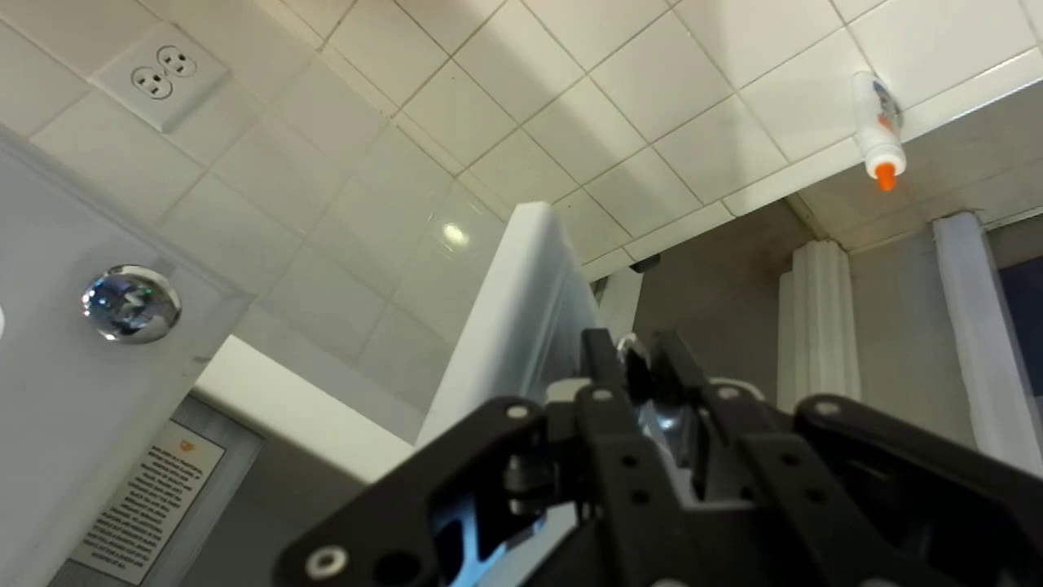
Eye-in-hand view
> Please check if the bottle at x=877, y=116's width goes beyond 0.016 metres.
Yes.
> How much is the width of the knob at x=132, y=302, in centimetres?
It measures about 3.1 centimetres.
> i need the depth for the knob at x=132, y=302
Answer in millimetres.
Roughly 226 millimetres from the viewpoint.
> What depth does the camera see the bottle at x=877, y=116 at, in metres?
Looks like 0.529 metres.
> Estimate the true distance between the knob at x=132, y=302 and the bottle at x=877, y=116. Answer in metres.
Just about 0.575 metres.
